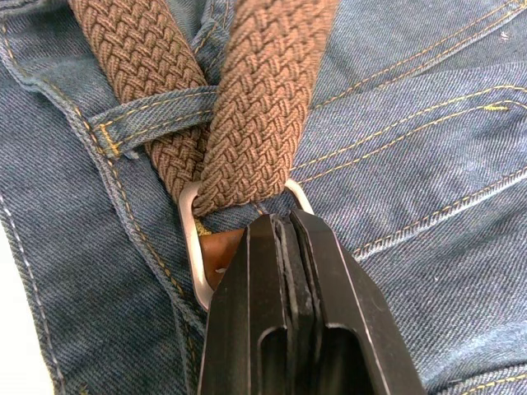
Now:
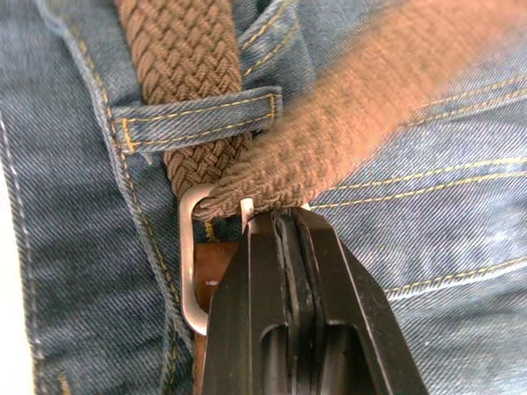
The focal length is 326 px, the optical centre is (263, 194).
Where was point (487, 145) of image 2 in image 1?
[431, 91]
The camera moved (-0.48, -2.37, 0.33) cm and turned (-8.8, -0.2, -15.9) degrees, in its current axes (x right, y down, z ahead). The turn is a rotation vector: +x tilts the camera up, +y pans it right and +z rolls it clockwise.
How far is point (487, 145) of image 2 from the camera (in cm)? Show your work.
Same point in image 1: (431, 91)
Lens distortion: small
Corrected for the turn = (431, 91) rotated by (8.8, 0.2, 15.9) degrees = (471, 88)
Parallax in y = 88 - 145 = -57 px
Pixels from centre = 88 - 194 = -106 px
Depth = (focal length * move down - pixels from centre * move ahead) / parallax = (326 * (-2.37) - (-106) * 0.33) / (-57) = (-772.62 - (-34.98)) / (-57) = -737.64 / (-57) = 12.9 cm
